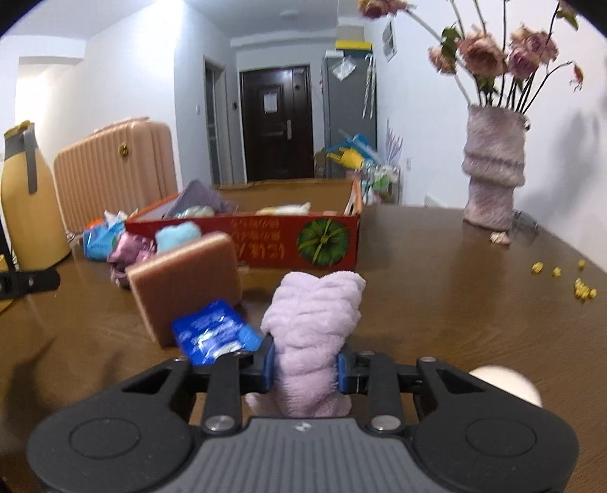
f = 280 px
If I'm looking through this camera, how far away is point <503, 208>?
440 mm.
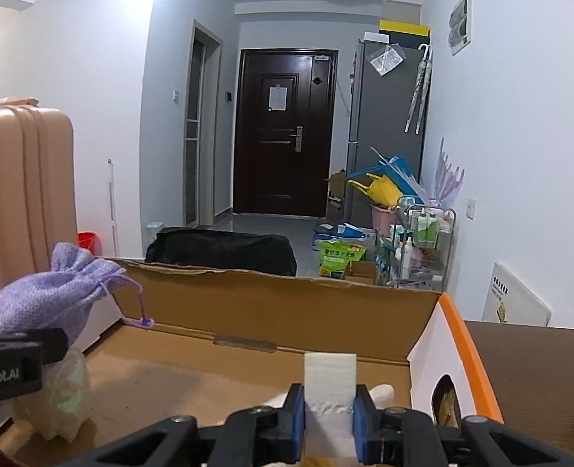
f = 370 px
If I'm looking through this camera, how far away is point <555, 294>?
792 mm.
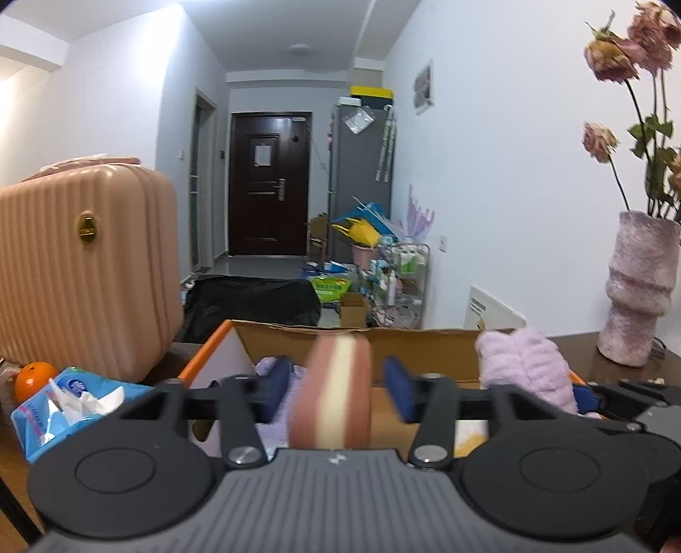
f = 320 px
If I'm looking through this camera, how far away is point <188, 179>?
2925 mm.
